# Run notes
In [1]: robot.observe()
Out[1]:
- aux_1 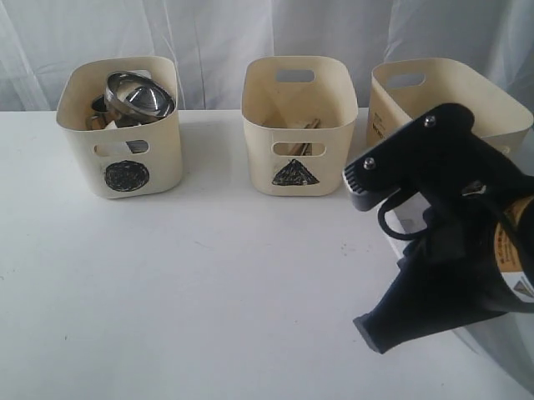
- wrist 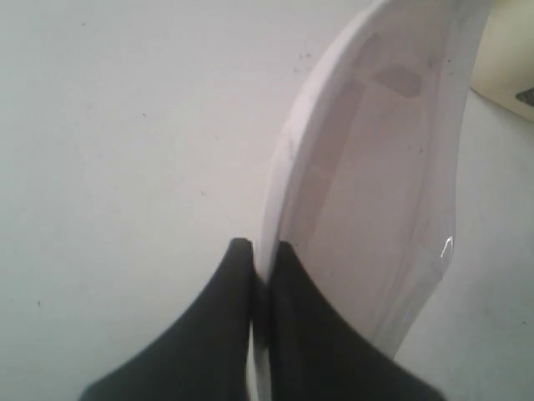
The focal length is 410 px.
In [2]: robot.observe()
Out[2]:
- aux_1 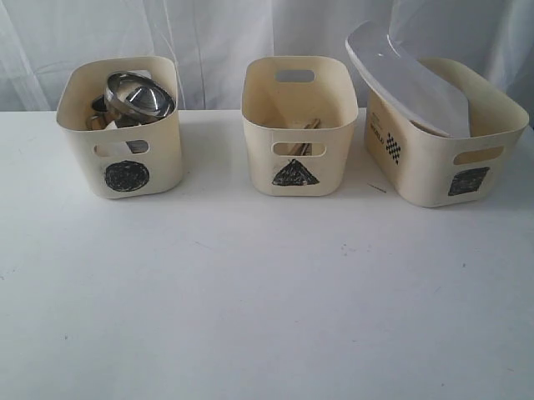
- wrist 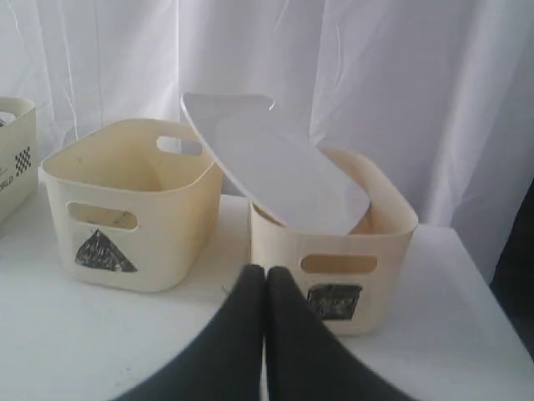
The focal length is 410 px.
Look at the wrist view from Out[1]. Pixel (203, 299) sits 0.093 meters from the camera.
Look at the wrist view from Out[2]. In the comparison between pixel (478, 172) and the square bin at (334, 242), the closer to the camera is the square bin at (334, 242).
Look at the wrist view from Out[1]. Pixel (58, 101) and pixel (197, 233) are 0.148 meters apart.
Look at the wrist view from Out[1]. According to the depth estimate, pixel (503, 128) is 0.424 meters from the camera.
